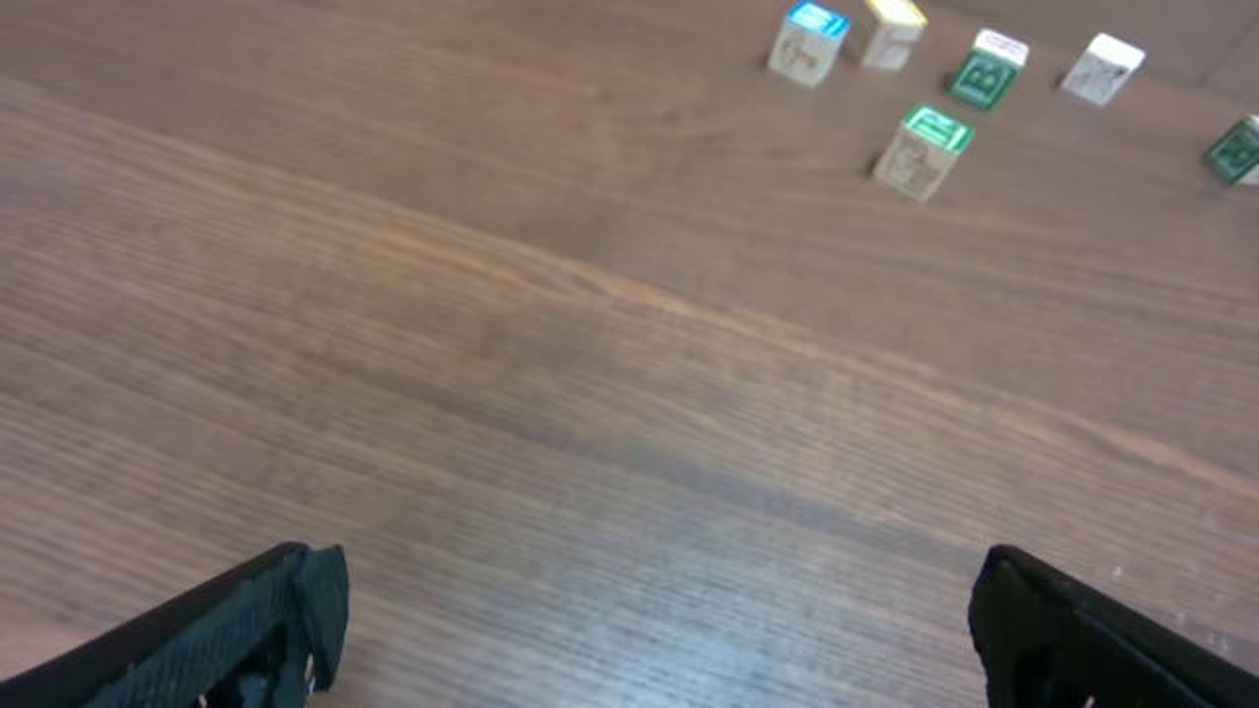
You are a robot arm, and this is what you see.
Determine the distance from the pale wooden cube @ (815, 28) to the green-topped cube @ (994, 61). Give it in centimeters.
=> ~11.7 cm
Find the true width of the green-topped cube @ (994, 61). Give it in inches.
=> ~1.2 in
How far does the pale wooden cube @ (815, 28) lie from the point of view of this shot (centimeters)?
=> ~34.0 cm
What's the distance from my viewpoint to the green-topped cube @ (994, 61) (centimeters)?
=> ~36.9 cm
